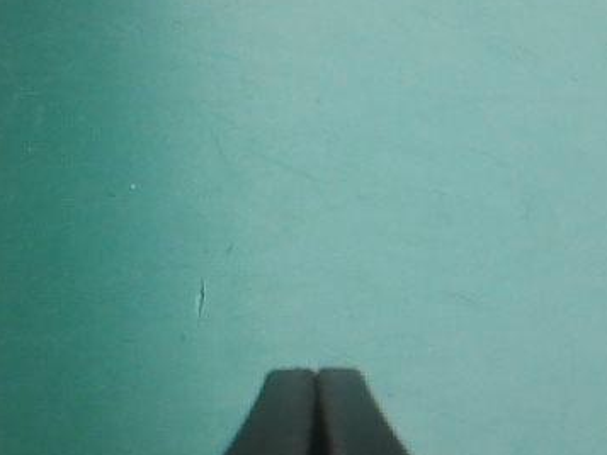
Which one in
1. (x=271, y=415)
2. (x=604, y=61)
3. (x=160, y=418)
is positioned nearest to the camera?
(x=271, y=415)

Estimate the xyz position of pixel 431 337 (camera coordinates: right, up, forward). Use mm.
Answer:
(33, -28, 216)

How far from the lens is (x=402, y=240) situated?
8.87 inches

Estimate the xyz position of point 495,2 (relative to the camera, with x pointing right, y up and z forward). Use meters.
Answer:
(0.059, 0.069, 0.256)

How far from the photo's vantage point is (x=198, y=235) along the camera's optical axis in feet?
0.71

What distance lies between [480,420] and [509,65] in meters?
0.10

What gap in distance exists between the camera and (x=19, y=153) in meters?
0.22

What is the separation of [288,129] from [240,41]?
0.03 metres

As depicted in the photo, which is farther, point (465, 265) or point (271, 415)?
point (465, 265)

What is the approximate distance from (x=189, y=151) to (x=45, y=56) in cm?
4.8

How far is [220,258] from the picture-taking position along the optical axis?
0.709 feet

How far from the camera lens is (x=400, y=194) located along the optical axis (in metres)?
0.23

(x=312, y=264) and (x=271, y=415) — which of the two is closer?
(x=271, y=415)

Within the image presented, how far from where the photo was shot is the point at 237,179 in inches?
8.83

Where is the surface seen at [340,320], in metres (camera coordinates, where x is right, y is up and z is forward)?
(0.010, -0.024, 0.214)

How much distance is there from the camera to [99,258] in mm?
213

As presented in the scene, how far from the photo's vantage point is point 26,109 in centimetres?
22.5

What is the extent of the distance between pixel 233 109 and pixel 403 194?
0.172 ft

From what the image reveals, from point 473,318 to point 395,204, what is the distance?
0.121ft

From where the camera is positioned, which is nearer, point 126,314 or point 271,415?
point 271,415

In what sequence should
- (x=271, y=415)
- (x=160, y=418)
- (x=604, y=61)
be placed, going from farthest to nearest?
(x=604, y=61) > (x=160, y=418) > (x=271, y=415)

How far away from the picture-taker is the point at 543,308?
0.22m
